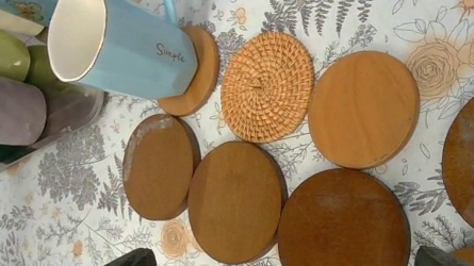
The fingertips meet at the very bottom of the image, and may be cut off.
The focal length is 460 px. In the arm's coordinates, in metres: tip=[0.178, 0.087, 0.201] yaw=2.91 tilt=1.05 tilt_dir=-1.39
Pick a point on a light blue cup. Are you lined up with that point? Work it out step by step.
Light blue cup: pixel (121, 50)
Spot straight below the gripper: (456, 236)
Error right in the image ≈ -0.225 m
Error up in the image ≈ 0.145 m
Image right, in the arm's axes = (cos(yaw), sin(yaw)) = (cos(2.91), sin(2.91)) = (-0.973, 0.230)
Image up, in the arm's axes = (-sin(yaw), cos(yaw)) = (-0.230, -0.973)
Move = error right × image right + error up × image up = -0.225 × (-0.973, 0.230) + 0.145 × (-0.230, -0.973) = (0.186, -0.193) m
New position = tip + move = (0.178, 0.087) + (0.186, -0.193) = (0.364, -0.106) m
Length of the move = √(0.186² + (-0.193)²) = 0.268 m
Lined up (within 0.02 m)? 0.268 ≥ 0.02, so no
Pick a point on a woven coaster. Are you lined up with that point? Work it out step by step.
Woven coaster: pixel (268, 77)
Spot straight below the gripper: (456, 236)
Error right in the image ≈ -0.154 m
Error up in the image ≈ 0.135 m
Image right, in the arm's axes = (cos(yaw), sin(yaw)) = (cos(2.91), sin(2.91)) = (-0.973, 0.230)
Image up, in the arm's axes = (-sin(yaw), cos(yaw)) = (-0.230, -0.973)
Move = error right × image right + error up × image up = -0.154 × (-0.973, 0.230) + 0.135 × (-0.230, -0.973) = (0.119, -0.167) m
New position = tip + move = (0.178, 0.087) + (0.119, -0.167) = (0.297, -0.080) m
Length of the move = √(0.119² + (-0.167)²) = 0.205 m
Lined up (within 0.02 m)? 0.205 ≥ 0.02, so no
